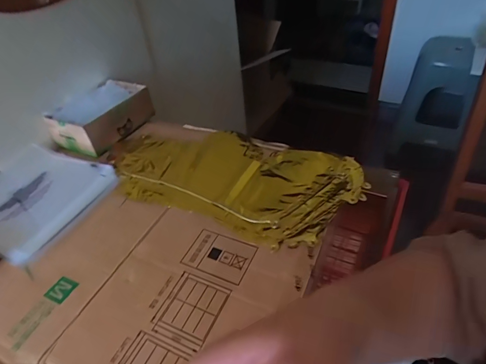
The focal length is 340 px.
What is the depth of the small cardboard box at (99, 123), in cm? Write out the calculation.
Endpoints: (55, 142), (147, 87)
Physical span ~ 22.8 cm
Span in the image = sqrt((147 - 55)**2 + (142 - 87)**2) = 107 px
Depth = focal length * physical span / span in the image = 340 * 22.8 / 107 = 72.4 cm
